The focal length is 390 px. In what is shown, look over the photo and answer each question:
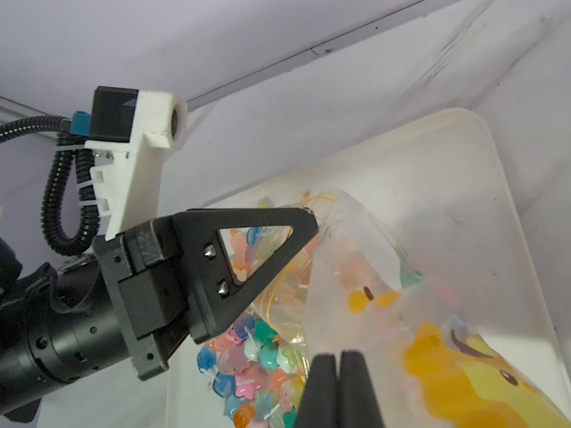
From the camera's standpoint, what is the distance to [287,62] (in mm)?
478

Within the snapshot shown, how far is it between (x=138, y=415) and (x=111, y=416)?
5.1 cm

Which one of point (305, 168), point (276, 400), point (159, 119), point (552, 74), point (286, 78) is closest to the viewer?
point (159, 119)

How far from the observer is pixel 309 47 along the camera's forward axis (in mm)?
467

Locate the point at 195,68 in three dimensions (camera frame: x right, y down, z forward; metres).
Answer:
(-0.120, -0.187, 0.527)

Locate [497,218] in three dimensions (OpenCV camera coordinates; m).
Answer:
(0.162, 0.003, 0.279)

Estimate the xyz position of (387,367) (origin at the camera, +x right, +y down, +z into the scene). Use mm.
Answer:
(32, 43, 122)

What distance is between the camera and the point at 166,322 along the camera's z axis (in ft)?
0.66

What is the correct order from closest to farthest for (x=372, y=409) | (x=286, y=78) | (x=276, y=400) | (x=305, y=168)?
1. (x=372, y=409)
2. (x=276, y=400)
3. (x=305, y=168)
4. (x=286, y=78)

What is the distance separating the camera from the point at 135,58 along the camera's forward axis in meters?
0.51

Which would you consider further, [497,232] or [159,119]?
[497,232]

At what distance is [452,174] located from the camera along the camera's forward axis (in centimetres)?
30.5

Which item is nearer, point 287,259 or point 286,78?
point 287,259

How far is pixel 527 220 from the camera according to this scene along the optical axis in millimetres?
269

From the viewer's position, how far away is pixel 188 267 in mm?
227

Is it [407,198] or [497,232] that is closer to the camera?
[497,232]

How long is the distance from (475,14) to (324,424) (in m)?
0.36

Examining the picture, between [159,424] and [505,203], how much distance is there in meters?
0.42

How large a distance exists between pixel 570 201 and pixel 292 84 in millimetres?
309

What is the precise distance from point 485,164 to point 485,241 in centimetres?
5.7

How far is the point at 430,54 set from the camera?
0.34 m

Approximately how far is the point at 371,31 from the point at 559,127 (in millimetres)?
221

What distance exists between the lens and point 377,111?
1.206 feet
